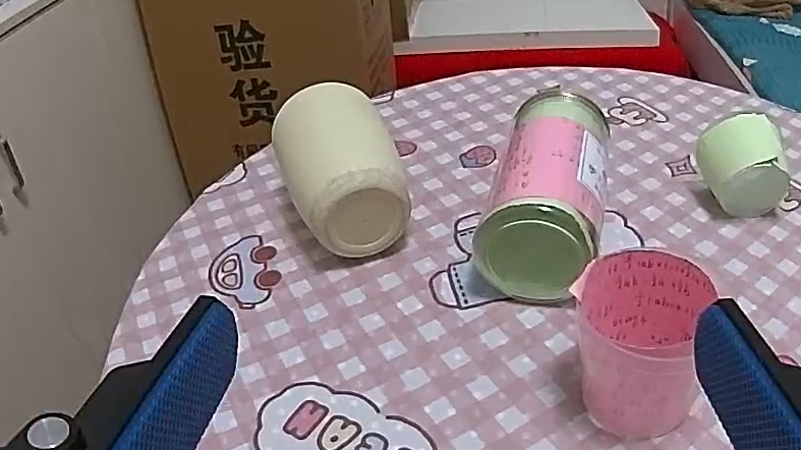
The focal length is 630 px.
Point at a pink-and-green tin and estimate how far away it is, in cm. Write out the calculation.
Position in the image: (548, 212)
Edge pixels: (495, 178), (603, 217)
Apparent size = √((603 − 495)² + (217 − 178)²) = 115 px
True size ≈ 6.2 cm
Distance from the camera = focal length × true size / apparent size = 630 × 6.2 / 115 = 34.0 cm
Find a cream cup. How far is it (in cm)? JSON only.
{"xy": [341, 169], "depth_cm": 35.2}
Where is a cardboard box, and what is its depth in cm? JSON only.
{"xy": [263, 26], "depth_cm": 110.2}
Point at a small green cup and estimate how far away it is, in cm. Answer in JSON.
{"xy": [743, 161], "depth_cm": 36.4}
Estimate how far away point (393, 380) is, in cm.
29.6
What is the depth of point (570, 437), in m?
0.26
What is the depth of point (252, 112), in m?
1.19
